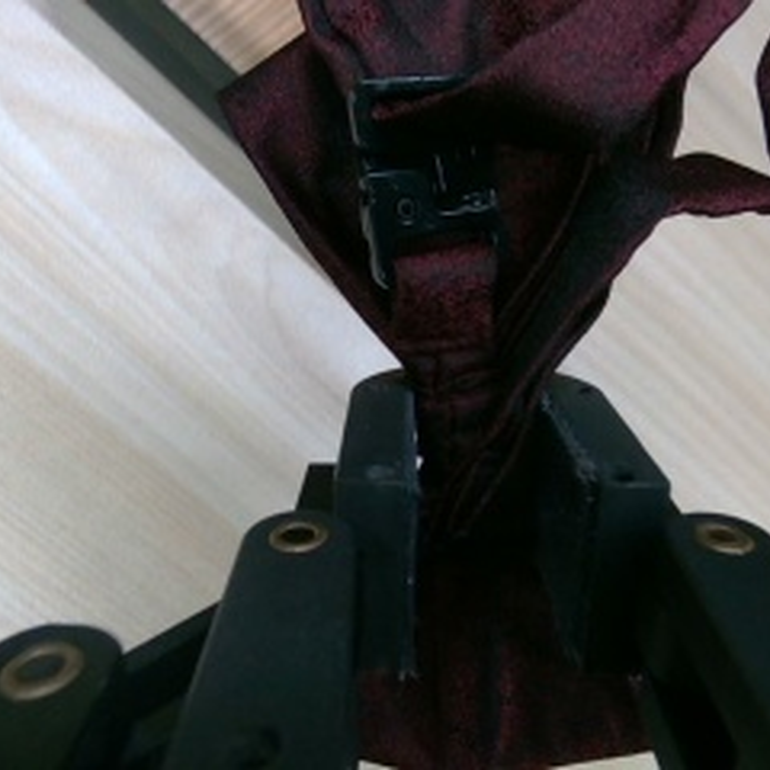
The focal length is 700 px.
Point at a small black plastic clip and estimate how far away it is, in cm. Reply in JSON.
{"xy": [428, 190], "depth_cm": 9.2}
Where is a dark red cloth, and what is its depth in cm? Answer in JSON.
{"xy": [572, 65], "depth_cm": 8.3}
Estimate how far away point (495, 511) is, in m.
0.100
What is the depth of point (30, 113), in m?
0.203
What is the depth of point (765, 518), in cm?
26.8
